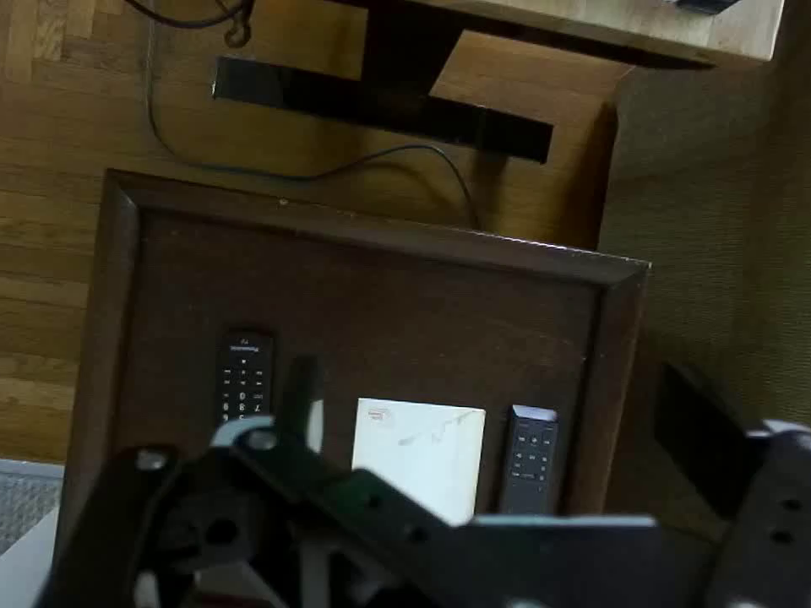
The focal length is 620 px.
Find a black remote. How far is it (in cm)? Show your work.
Pixel: (246, 351)
Edges: (216, 376), (271, 378)
Size in pixels = sqrt((271 - 216)^2 + (378 - 376)^2) = 55 px
Physical size ≈ 5.0 cm
Distance from the camera = focal length * physical size / size in pixels = 620 * 5.0 / 55 = 56.4 cm
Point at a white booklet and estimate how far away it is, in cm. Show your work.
Pixel: (418, 440)
Edges: (353, 455), (478, 468)
Size in pixels = sqrt((478 - 353)^2 + (468 - 455)^2) = 126 px
Physical size ≈ 12.3 cm
Distance from the camera = focal length * physical size / size in pixels = 620 * 12.3 / 126 = 60.5 cm
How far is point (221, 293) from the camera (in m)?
0.590
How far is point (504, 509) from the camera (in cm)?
59.5
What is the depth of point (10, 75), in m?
1.237
